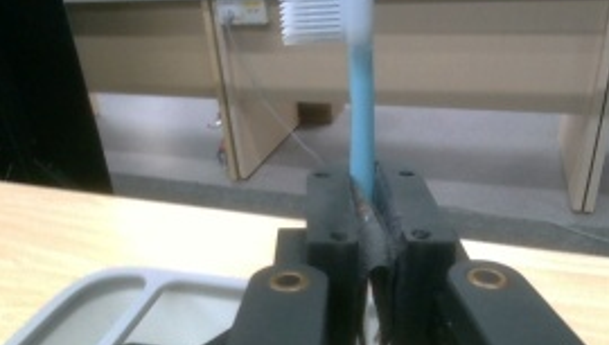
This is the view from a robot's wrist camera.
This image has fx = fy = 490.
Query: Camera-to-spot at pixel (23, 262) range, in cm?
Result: 42 centimeters
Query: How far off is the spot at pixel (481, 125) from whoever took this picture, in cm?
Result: 217 centimeters
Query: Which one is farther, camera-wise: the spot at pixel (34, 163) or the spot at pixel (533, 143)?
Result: the spot at pixel (533, 143)
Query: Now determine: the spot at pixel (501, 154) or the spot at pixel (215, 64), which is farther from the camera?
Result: the spot at pixel (501, 154)
